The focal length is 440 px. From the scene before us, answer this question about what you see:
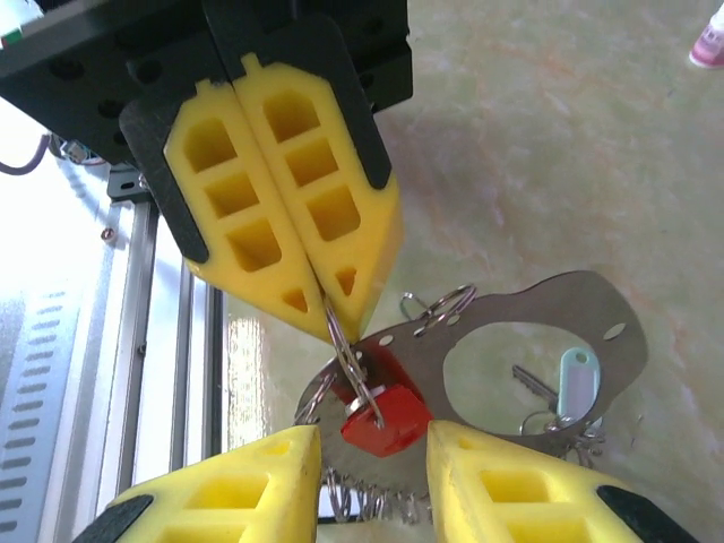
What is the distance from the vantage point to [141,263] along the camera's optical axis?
1.027ft

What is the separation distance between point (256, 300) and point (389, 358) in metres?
0.04

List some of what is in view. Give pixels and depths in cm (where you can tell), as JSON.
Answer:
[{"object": "red-tagged key", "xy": [386, 413], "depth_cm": 10.7}, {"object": "keyring", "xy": [589, 306]}]

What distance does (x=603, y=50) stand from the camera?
0.38m

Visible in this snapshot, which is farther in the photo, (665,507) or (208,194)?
(665,507)

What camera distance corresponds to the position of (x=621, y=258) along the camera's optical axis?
28.2cm

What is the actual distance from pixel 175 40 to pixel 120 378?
0.780 feet

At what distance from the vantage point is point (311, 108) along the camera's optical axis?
0.10 meters

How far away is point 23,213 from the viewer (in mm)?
345

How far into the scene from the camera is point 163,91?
9.7 cm

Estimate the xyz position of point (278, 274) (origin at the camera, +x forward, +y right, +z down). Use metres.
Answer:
(0.097, -0.019, 0.000)

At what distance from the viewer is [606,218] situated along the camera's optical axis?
0.30 m

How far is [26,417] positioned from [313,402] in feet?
0.82

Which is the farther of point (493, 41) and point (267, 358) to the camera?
point (493, 41)

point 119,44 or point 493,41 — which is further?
point 493,41

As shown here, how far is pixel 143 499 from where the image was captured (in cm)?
6.4

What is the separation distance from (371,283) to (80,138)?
0.09 metres

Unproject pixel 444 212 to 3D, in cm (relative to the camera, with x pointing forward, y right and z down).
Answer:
(31.1, 5.6, -4.2)
